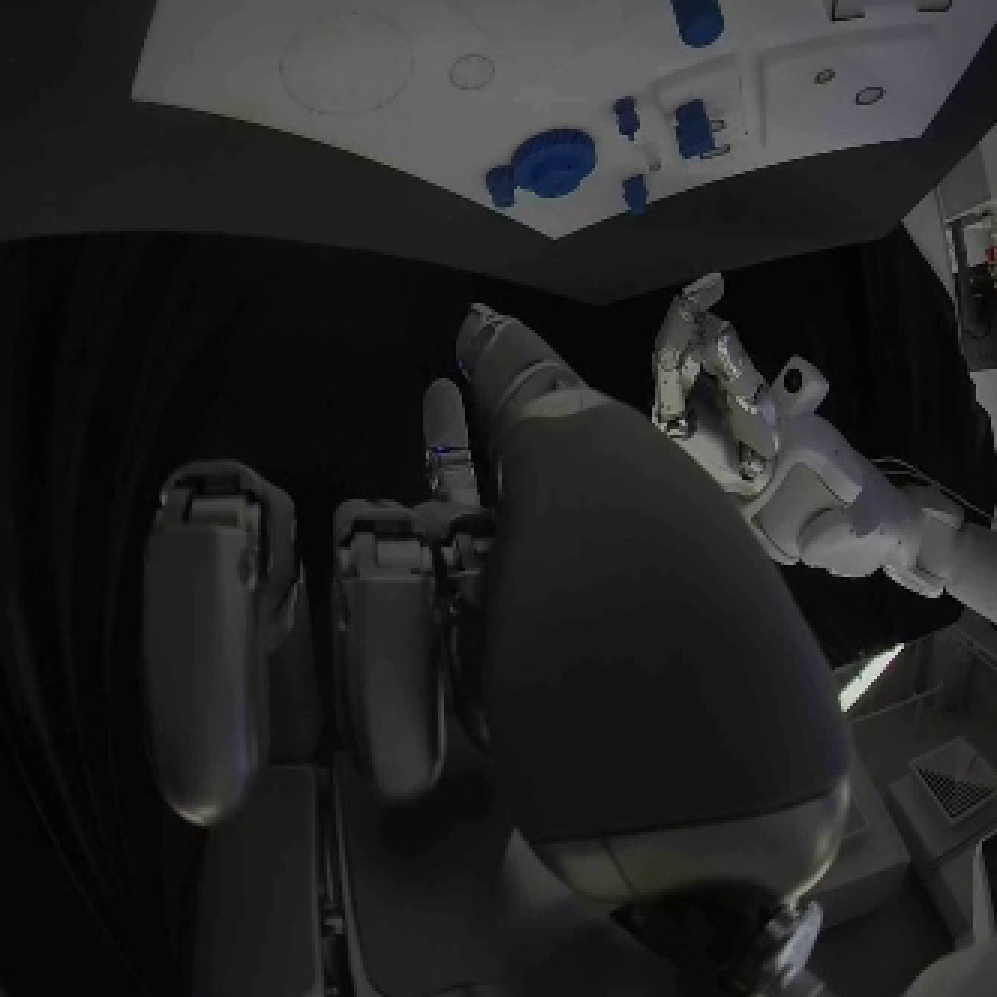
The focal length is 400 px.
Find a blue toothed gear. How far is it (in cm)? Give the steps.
Pixel: (551, 163)
Opposite edges: (552, 133), (552, 199)
Size in pixels = 199 - 133 = 66 px
Actual size ≈ 4.3 cm
Depth = focal length · actual size / size in pixels = 400 · 4.3 / 66 = 26.1 cm
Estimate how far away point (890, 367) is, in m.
1.089
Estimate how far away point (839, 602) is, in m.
1.017
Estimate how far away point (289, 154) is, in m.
0.183
